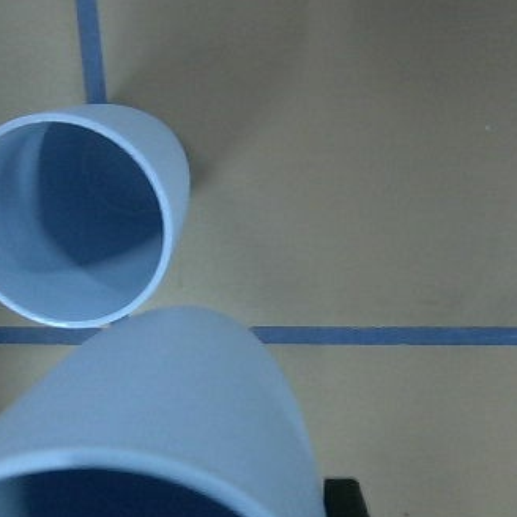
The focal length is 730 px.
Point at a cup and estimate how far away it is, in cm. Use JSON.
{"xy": [71, 196], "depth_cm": 33.7}
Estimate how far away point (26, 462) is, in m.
0.118
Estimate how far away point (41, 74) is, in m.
0.339
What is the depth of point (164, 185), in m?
0.257
